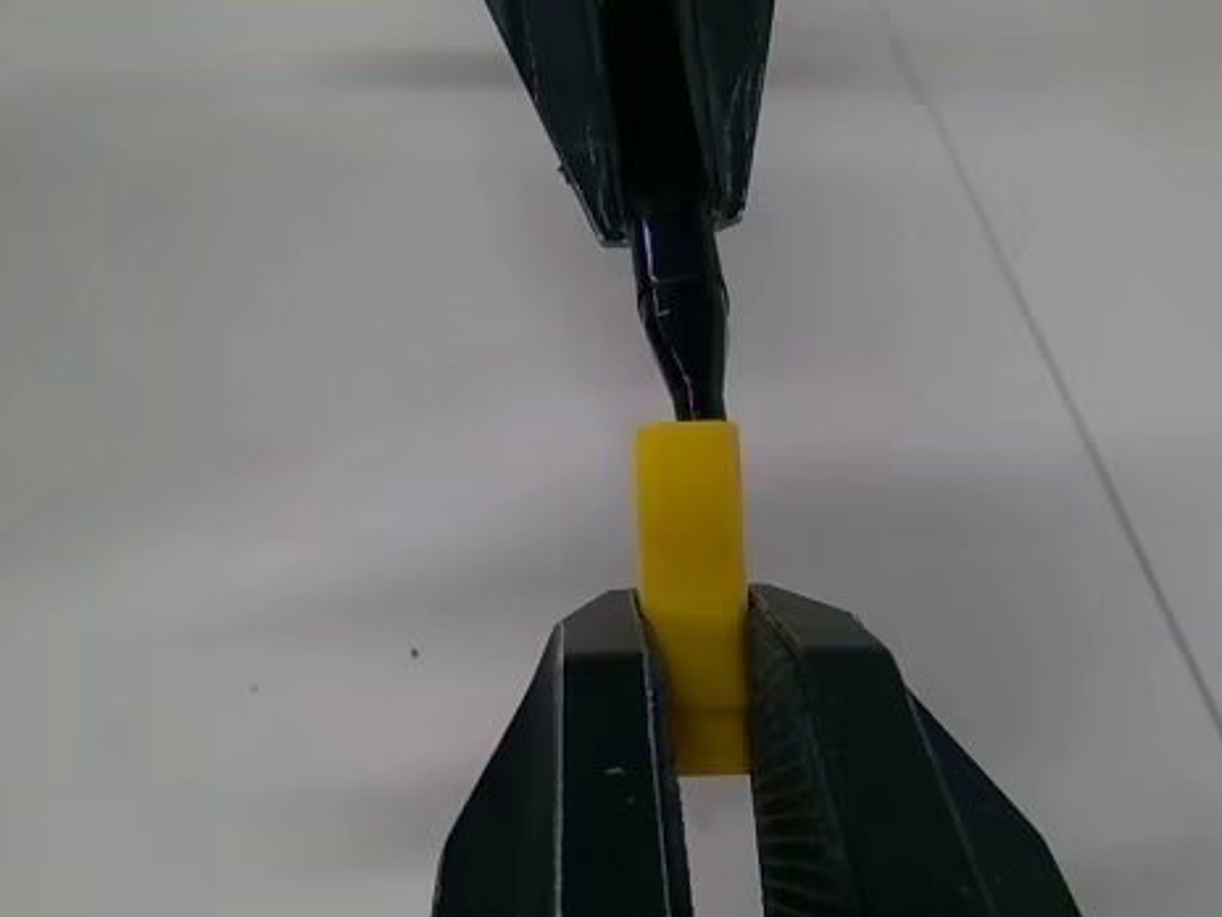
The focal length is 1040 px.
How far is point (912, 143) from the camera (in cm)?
30.6
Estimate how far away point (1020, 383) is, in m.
0.270
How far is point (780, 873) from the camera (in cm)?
7.5
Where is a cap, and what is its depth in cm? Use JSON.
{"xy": [688, 554], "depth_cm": 9.3}
